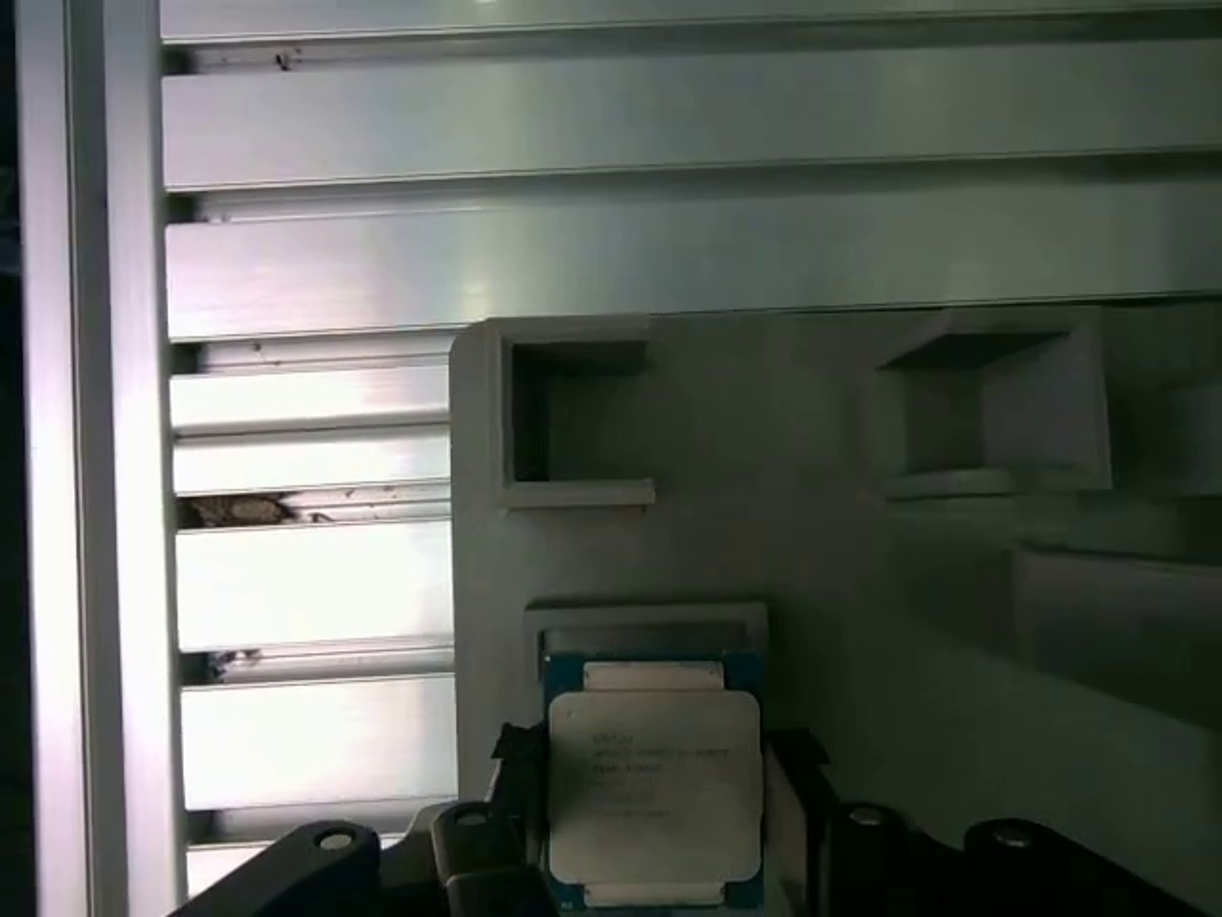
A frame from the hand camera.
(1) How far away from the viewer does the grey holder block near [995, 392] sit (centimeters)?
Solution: Approximately 18.4 cm
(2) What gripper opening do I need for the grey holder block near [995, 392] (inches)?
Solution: Approximately 1.9 in
